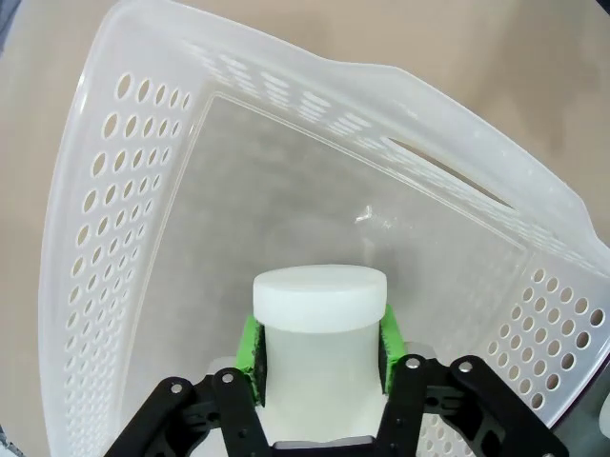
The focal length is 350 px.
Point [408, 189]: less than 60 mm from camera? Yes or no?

No

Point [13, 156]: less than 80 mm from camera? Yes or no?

No

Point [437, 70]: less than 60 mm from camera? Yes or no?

No

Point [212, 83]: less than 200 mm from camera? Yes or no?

Yes

